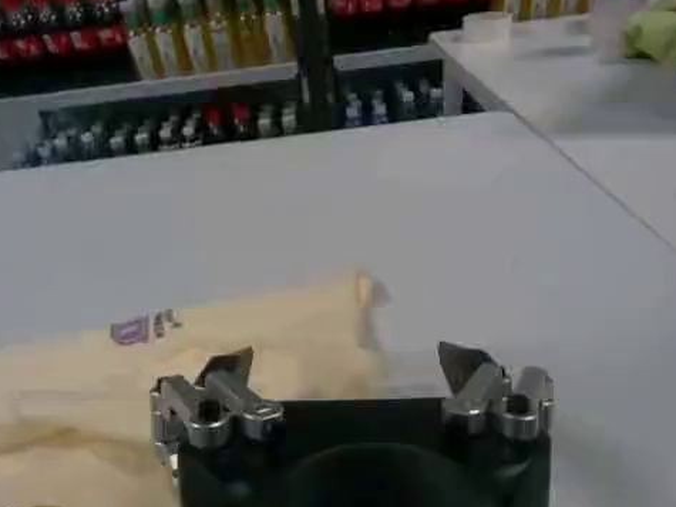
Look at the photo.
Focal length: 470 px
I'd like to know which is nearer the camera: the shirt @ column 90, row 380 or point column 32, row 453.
point column 32, row 453
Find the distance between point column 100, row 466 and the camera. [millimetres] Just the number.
235
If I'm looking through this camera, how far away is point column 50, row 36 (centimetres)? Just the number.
119.8
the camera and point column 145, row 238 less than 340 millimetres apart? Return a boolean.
false
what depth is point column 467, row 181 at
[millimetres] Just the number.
458
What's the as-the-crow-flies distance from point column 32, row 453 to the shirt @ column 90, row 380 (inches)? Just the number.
2.0
